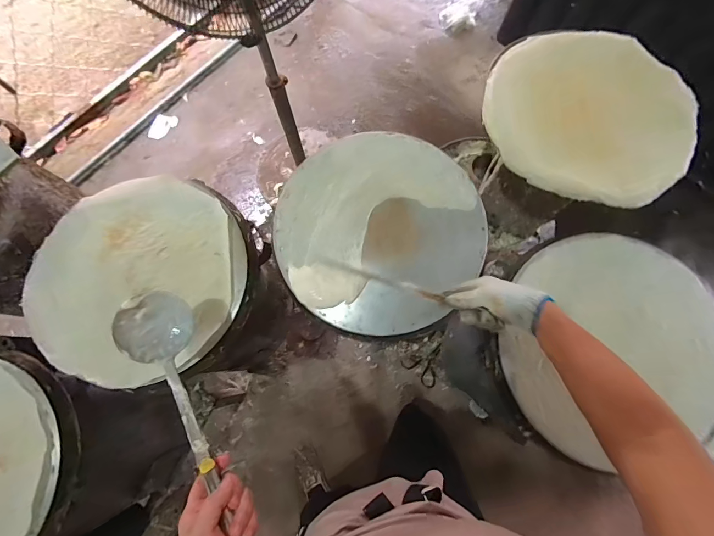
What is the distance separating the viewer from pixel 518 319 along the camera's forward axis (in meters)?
0.51

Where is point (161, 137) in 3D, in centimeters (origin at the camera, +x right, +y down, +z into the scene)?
(-95.1, -63.6, 171.2)

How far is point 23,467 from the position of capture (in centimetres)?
57.1

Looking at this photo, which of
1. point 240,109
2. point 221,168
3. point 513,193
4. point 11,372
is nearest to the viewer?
point 11,372

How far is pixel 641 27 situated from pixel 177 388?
190.7 cm

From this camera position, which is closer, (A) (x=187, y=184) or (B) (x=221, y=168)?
(A) (x=187, y=184)

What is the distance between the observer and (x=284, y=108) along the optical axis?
1170 millimetres

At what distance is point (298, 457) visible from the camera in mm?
1306

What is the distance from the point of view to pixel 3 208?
68.8 cm

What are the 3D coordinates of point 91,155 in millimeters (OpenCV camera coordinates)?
(-1222, -520, 1625)

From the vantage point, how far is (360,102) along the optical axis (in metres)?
1.73

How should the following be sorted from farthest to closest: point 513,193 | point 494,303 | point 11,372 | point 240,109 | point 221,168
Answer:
point 240,109, point 221,168, point 513,193, point 11,372, point 494,303

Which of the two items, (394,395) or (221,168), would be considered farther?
(221,168)

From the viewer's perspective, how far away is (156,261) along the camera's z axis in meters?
0.67

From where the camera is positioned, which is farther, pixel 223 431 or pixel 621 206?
pixel 223 431

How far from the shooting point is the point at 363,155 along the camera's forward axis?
69.3cm

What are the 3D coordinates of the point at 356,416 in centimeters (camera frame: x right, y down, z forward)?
(-0.3, 58.2, 138.7)

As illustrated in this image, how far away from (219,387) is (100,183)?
109.4 centimetres

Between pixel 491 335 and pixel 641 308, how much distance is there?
0.908ft

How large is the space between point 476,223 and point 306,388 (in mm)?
1011

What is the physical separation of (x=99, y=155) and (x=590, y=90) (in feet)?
6.22

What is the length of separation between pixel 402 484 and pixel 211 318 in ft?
1.35

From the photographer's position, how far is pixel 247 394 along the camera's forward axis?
4.471 feet
